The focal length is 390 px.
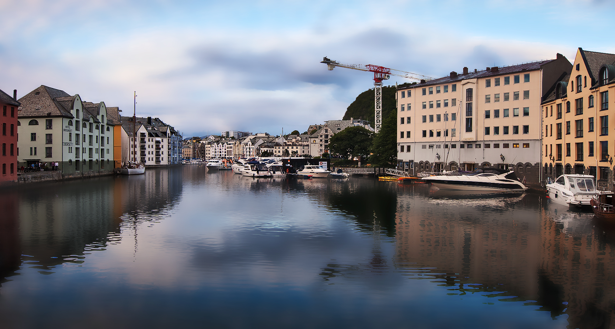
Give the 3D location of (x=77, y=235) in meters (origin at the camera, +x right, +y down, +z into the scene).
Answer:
(-13.38, 4.12, 22.61)

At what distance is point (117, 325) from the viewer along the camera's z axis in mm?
11086

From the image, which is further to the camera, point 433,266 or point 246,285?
point 433,266

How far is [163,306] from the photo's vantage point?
1235 centimetres

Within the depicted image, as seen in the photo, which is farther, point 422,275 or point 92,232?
point 92,232

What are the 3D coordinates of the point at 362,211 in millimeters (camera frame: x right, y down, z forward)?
(4861, 4153, 34062)

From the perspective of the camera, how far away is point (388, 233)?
947 inches

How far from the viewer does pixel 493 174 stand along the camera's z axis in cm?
5378

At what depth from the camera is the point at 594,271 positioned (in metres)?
15.9

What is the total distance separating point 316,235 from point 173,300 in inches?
463

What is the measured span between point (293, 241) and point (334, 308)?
952cm

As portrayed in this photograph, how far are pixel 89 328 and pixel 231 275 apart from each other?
541 cm

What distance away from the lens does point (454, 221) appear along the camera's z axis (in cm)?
2872

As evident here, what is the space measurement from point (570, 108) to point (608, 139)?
11731 millimetres

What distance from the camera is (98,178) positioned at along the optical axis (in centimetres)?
7769

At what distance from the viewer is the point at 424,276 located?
15297mm

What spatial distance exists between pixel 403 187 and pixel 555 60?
38.1 m

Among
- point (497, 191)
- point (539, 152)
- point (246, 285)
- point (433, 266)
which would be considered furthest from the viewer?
point (539, 152)

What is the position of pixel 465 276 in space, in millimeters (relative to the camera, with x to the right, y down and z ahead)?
(6294, 4436, 15438)

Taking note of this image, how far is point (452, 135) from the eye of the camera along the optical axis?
7994 centimetres

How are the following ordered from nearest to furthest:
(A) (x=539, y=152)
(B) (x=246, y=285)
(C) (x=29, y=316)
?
(C) (x=29, y=316) → (B) (x=246, y=285) → (A) (x=539, y=152)

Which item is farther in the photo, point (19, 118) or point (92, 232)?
point (19, 118)

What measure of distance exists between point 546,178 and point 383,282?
178 ft
